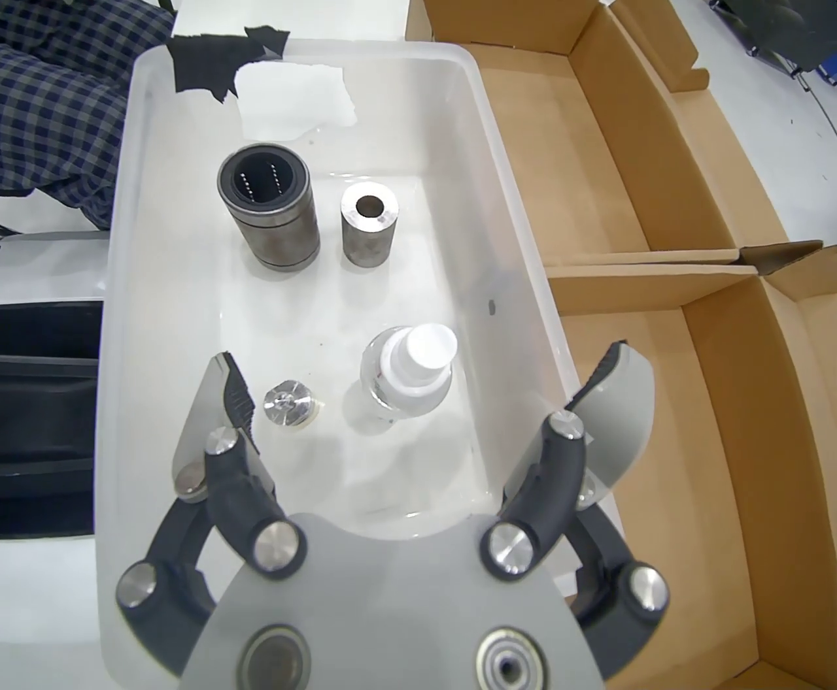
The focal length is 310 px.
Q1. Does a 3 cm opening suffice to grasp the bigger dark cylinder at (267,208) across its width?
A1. no

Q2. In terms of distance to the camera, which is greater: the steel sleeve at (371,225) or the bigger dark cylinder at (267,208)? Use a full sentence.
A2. Of the pair the steel sleeve at (371,225) and the bigger dark cylinder at (267,208), the one farther out is the steel sleeve.

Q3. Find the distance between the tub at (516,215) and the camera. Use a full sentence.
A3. The picture puts the tub at (516,215) at a depth of 16.1 cm.

